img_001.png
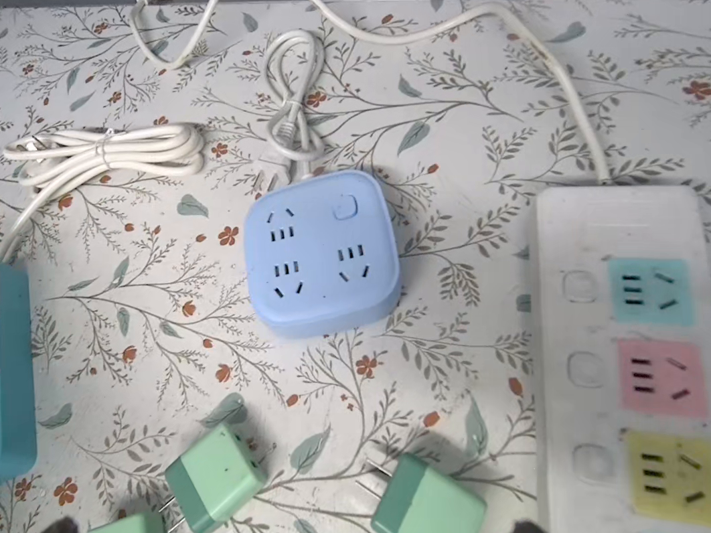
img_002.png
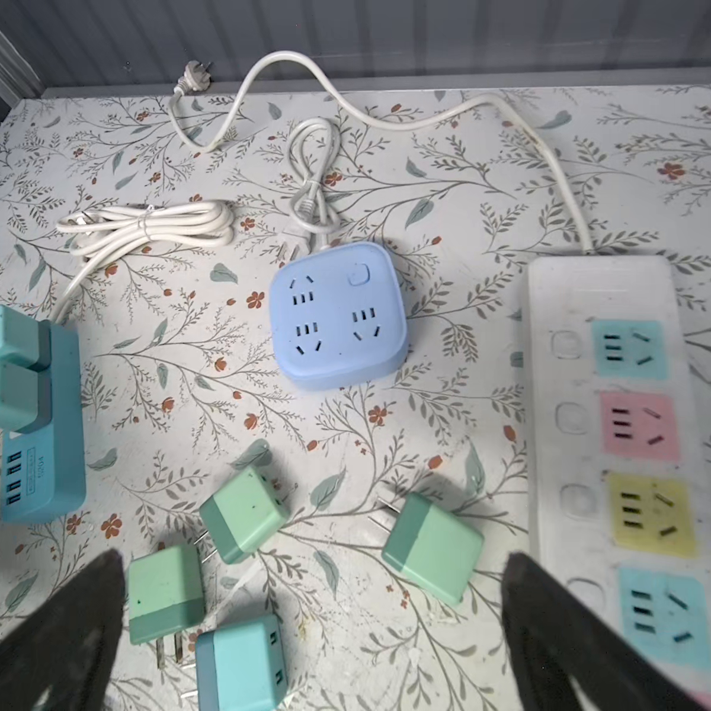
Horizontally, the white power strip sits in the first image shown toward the right.
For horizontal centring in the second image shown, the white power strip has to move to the left.
